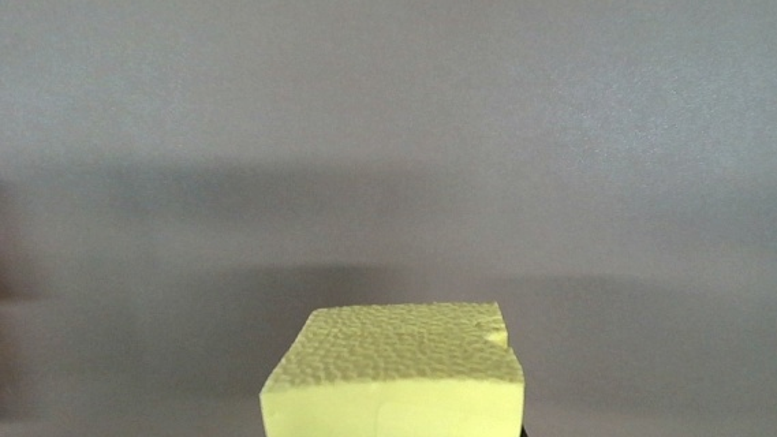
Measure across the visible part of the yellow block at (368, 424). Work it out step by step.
Real size ≈ 5.7 cm
Opposite edges: (264, 424), (520, 424)
Size in the image = 520 − 264 = 256 px
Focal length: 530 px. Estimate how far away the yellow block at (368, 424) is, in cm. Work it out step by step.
Depth = focal length × real size ÷ size in the image = 530 × 5.7 ÷ 256 = 11.8 cm
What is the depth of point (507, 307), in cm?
27.6
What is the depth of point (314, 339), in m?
0.137
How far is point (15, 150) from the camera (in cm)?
26.9
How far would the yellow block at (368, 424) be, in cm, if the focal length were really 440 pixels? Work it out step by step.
Depth = focal length × real size ÷ size in the image = 440 × 5.7 ÷ 256 = 9.8 cm
